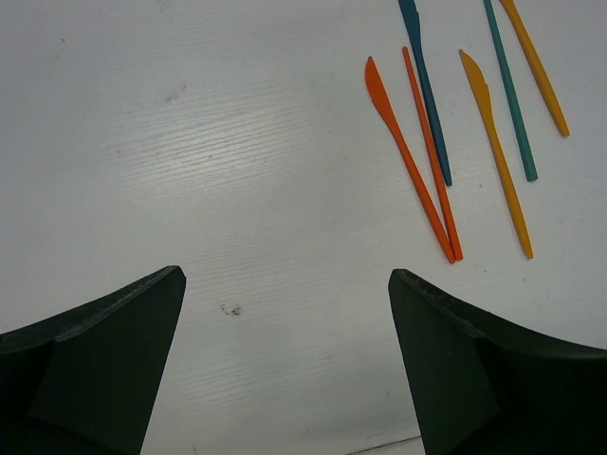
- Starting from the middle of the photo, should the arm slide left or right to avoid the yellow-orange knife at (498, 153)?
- left
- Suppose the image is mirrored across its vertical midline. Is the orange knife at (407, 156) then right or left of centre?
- left
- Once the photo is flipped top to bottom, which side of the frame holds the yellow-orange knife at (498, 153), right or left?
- right
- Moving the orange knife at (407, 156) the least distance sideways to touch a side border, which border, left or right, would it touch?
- right
